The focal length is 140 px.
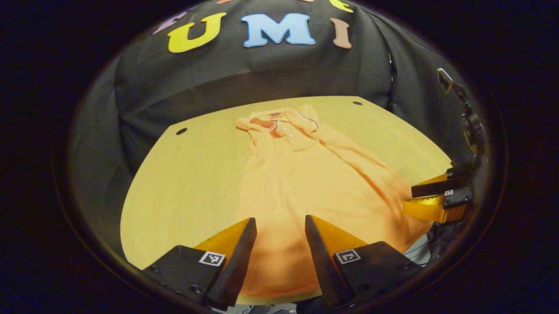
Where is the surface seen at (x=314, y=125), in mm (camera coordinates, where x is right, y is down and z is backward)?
(102, -113, -375)

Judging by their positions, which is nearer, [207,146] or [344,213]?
[344,213]

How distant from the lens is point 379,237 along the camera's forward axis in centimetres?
15.7

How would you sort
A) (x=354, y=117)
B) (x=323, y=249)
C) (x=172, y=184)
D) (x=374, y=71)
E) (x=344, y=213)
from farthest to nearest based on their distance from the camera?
(x=374, y=71), (x=354, y=117), (x=172, y=184), (x=344, y=213), (x=323, y=249)

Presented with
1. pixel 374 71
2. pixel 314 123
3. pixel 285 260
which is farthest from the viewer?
pixel 374 71

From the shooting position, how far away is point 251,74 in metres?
0.553

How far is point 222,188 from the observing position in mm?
264

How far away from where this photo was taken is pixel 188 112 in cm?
61.1

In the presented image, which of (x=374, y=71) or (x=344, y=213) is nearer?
(x=344, y=213)

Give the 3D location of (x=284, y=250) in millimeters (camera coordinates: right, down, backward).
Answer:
(9, 151, -168)

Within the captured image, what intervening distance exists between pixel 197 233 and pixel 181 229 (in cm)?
4.2

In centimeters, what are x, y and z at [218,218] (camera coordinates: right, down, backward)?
(-10.7, 11.7, -21.4)

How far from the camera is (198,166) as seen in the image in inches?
12.59

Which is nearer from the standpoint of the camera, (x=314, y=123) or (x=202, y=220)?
(x=202, y=220)

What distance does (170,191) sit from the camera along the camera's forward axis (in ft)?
0.851

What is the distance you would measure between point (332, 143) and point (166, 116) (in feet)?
2.810

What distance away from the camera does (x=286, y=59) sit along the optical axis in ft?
1.677

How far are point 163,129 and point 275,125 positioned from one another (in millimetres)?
737

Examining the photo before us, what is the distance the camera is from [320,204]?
22.6cm

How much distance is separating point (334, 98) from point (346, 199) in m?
0.654

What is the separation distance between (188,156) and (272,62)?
0.611 m

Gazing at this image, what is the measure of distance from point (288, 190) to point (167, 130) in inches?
28.07

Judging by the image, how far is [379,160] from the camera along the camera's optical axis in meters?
0.277
